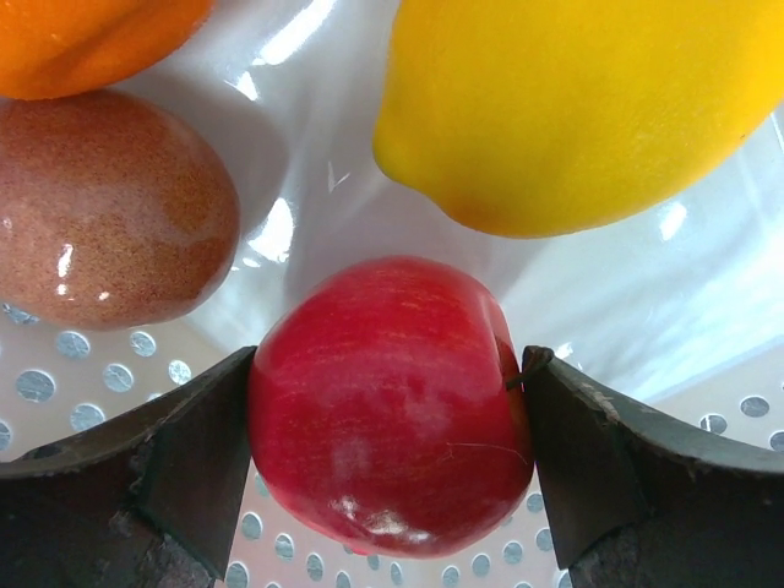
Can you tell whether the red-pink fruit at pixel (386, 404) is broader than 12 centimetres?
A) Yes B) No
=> B
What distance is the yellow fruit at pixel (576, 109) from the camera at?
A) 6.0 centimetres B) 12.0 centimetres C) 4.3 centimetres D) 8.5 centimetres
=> D
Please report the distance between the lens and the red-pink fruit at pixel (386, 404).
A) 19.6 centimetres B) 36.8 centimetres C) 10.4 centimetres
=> C
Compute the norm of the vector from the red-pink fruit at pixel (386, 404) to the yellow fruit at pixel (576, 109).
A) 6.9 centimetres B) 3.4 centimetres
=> A
